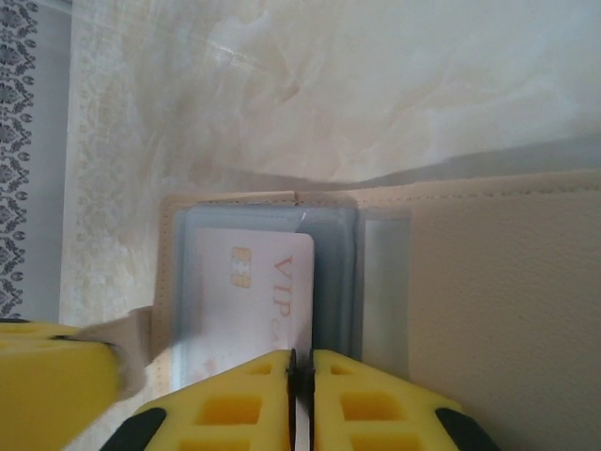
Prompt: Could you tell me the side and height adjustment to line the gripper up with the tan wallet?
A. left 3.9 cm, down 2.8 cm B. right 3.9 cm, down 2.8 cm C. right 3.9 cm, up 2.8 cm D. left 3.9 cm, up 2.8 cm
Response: C.

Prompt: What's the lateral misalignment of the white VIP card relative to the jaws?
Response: Left 1.6 cm.

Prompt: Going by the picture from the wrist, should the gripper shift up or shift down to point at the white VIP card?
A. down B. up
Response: B.

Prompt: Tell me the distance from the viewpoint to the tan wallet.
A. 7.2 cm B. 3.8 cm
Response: A.

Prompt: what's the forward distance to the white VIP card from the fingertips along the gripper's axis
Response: 2.0 cm.

